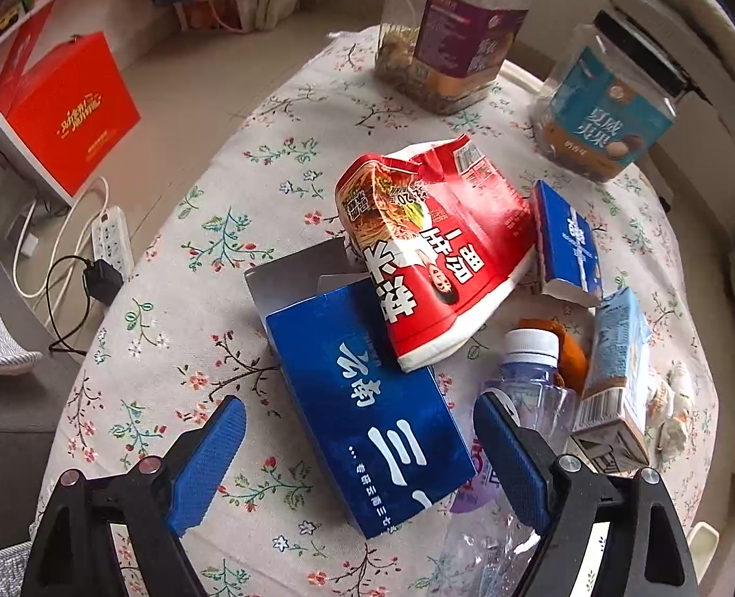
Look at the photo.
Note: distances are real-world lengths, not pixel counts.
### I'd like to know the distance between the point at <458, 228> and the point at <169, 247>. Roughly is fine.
Around 17 centimetres.

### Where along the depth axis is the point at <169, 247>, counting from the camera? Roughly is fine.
Close to 17 centimetres.

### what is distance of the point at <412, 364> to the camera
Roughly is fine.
That's 11 centimetres.

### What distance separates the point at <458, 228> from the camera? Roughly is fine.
Close to 15 centimetres.

